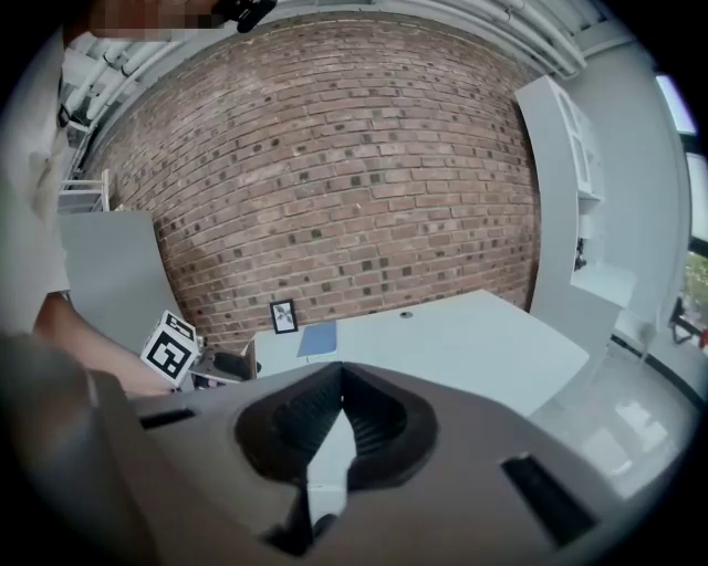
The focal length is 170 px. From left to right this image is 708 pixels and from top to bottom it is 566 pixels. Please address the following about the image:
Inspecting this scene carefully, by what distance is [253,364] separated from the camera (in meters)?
0.254

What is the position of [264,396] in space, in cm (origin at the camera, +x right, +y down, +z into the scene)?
(-3.8, 5.3, 6.3)

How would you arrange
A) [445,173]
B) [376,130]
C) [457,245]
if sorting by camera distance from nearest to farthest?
[376,130] < [445,173] < [457,245]

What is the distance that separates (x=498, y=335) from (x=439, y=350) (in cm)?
22.6

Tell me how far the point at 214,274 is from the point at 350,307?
0.673m

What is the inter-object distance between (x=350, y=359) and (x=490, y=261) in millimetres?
888

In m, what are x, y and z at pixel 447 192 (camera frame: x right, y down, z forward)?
(0.443, -0.400, 0.639)

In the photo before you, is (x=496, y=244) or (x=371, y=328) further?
(x=496, y=244)

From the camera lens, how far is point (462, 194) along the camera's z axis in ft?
2.108

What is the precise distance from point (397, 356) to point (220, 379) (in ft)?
1.520

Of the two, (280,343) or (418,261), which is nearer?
(280,343)

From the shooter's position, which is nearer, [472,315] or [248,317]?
[472,315]

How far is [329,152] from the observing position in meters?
0.563

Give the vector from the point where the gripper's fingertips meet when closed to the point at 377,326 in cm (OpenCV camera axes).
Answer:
(12.5, 13.2, 56.0)

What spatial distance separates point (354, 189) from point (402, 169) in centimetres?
22.2

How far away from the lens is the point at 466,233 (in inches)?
27.62

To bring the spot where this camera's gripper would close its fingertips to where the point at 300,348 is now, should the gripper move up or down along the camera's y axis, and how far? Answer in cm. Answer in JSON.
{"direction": "down", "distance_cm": 20.4}

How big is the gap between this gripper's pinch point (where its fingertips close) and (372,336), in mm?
540

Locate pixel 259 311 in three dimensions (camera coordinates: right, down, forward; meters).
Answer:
(-0.430, 0.142, 0.744)

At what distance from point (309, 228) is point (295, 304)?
0.346 metres

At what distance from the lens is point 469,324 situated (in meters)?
0.541

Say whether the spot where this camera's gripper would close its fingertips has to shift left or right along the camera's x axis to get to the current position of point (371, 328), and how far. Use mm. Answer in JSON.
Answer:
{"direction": "right", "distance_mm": 97}

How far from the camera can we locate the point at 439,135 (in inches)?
21.82

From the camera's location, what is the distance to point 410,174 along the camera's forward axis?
0.610m

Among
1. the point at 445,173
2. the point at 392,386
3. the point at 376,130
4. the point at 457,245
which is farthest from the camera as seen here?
the point at 457,245

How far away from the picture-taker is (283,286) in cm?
71.8

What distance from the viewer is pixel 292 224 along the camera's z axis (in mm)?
642
